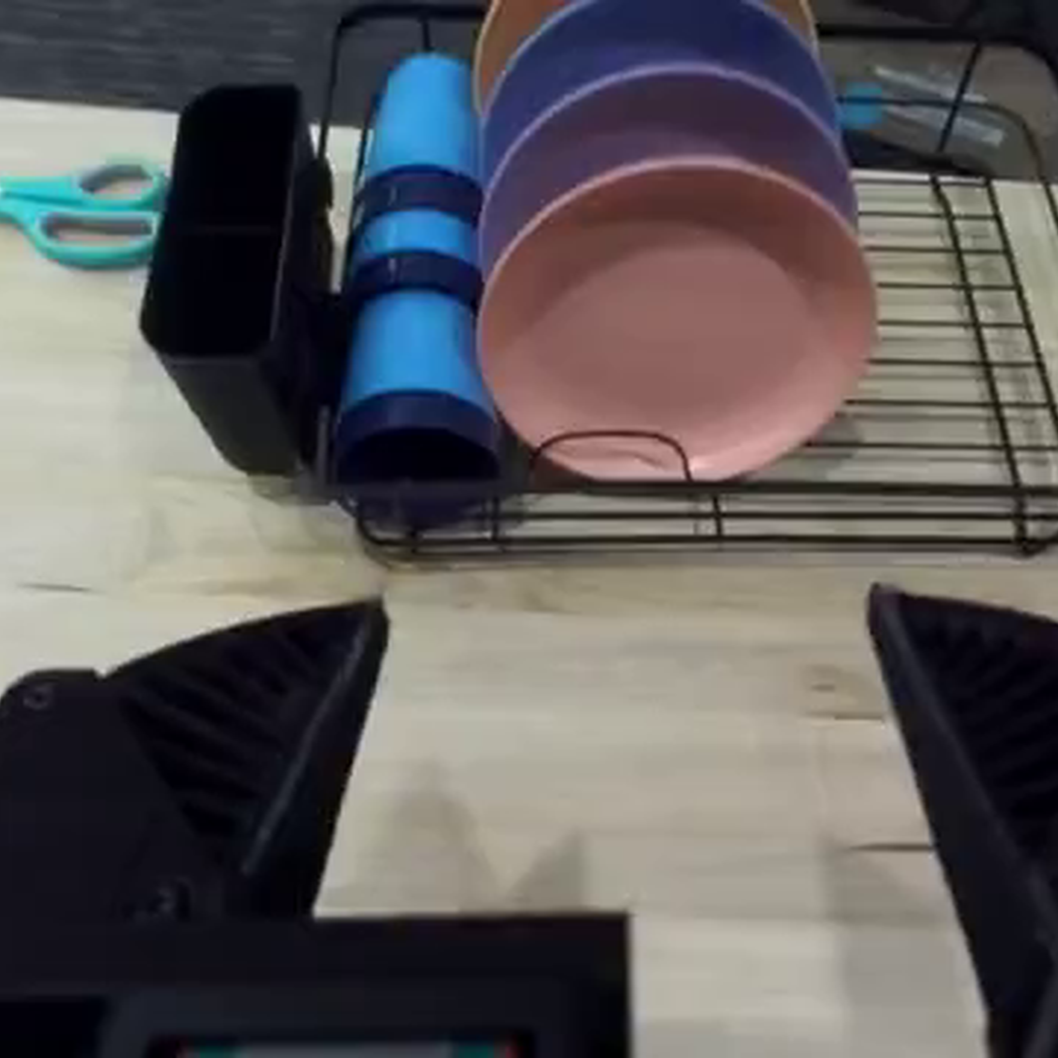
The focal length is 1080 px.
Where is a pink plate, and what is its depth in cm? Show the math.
Location: (674, 324)
Edge pixels: (480, 317), (874, 317)
Apparent span = 874 − 480 = 394 px
Physical span ≈ 17.2 cm
Distance from the camera = focal length × physical span ÷ apparent span = 1080 × 17.2 ÷ 394 = 47.1 cm
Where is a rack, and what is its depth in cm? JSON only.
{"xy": [983, 454], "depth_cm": 58.2}
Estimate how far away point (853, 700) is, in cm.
50.8
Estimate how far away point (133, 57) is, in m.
1.93
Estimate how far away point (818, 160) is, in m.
0.47
